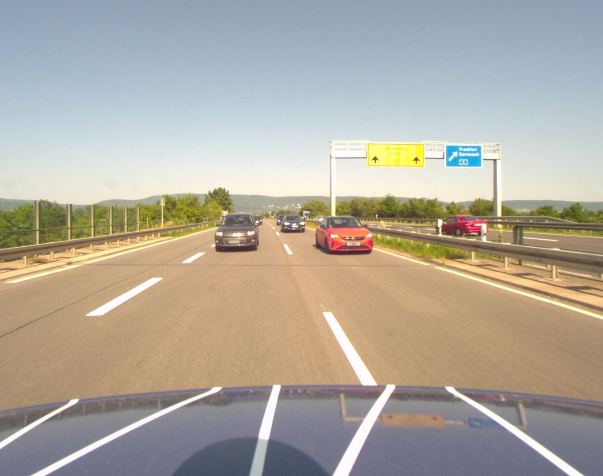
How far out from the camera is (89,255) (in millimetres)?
13518

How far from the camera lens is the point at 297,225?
96.3 feet

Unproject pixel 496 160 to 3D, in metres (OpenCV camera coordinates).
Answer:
(17.83, -7.25, 32.08)

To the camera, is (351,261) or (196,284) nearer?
(196,284)

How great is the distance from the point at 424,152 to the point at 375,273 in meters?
24.7

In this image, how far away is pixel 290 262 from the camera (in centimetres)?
1155

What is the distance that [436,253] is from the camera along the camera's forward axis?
426 inches

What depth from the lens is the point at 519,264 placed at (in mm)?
7417

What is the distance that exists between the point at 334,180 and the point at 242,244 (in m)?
17.9

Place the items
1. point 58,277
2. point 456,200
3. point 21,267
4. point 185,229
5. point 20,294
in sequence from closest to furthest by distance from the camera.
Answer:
point 20,294
point 58,277
point 21,267
point 185,229
point 456,200

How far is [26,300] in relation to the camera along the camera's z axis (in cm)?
666

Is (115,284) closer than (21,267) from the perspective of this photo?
Yes

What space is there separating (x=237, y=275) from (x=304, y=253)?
4.95 m

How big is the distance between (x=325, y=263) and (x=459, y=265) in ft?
12.6

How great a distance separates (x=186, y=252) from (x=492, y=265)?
1181cm

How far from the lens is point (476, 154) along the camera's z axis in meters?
31.2

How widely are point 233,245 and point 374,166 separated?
19.8 metres

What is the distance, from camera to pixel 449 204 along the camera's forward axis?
49087 millimetres

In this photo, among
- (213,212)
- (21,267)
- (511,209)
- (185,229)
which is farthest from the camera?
(213,212)

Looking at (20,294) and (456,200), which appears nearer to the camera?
(20,294)

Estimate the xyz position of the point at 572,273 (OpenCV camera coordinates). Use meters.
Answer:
(4.61, 0.58, 6.20)

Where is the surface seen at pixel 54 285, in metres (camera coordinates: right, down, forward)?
(-6.26, 1.20, 8.19)

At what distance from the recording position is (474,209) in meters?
44.3
